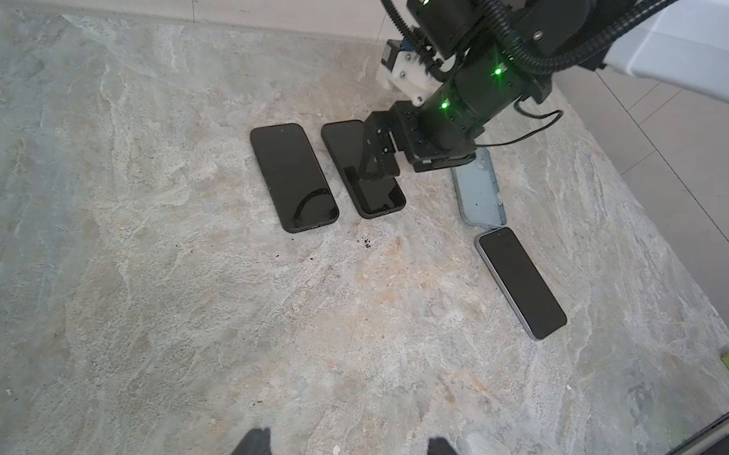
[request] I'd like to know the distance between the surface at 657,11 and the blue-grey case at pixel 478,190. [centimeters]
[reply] I'd say 33.9 centimeters.
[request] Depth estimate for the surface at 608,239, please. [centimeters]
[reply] About 61.2 centimeters from the camera.
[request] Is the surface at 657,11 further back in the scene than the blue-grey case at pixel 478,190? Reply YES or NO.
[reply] NO
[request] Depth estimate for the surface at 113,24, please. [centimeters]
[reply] Depth: 47.9 centimeters.
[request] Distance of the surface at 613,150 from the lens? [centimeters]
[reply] Looks like 78.9 centimeters.
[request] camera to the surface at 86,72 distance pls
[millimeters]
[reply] It's roughly 426 millimeters from the lens.
